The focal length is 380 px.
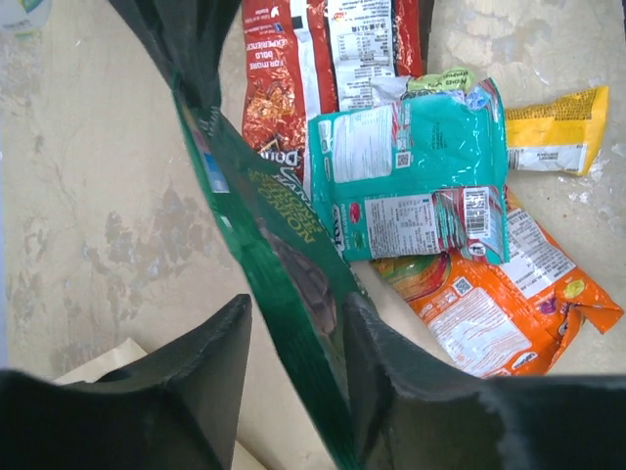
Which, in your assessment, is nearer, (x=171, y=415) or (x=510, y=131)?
(x=171, y=415)

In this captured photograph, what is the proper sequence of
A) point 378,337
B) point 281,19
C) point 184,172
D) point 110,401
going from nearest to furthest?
point 110,401 < point 378,337 < point 281,19 < point 184,172

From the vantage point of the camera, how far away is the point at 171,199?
1.385 feet

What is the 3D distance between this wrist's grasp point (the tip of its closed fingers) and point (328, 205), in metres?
0.21

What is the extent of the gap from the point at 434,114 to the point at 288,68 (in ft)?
0.48

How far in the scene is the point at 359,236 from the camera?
12.96 inches

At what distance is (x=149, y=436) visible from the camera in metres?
0.07

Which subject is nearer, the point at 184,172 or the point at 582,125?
the point at 582,125

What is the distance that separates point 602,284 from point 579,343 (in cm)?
5.1

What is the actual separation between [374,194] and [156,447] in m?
0.27

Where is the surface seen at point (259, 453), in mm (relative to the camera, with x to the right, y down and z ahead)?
(-60, 221, 387)

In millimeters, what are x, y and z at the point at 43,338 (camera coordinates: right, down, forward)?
(-348, 126, 477)

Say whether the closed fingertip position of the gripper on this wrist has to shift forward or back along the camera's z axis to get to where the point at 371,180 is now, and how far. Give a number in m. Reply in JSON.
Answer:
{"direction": "forward", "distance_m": 0.166}

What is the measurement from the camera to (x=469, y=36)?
33.4 cm

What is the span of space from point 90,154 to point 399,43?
379 millimetres

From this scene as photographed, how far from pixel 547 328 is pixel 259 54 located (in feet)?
1.10

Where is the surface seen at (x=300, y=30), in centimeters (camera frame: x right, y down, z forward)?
(-1.5, -18.0, 32.8)

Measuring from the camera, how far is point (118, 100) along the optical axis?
0.45m

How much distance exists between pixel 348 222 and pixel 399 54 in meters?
0.14

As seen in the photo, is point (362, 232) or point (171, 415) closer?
point (171, 415)

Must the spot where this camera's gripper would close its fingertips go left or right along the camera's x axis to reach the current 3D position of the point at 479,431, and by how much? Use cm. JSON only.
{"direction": "right", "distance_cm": 2.9}

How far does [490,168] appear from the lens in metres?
0.27

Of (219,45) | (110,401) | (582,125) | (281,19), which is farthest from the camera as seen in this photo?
(281,19)

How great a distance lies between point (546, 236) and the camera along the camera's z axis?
0.29 meters

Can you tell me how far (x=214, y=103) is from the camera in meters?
0.18

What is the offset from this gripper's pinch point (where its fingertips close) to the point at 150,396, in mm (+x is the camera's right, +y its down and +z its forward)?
(-21, 2, -83)

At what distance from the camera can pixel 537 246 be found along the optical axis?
0.28 meters
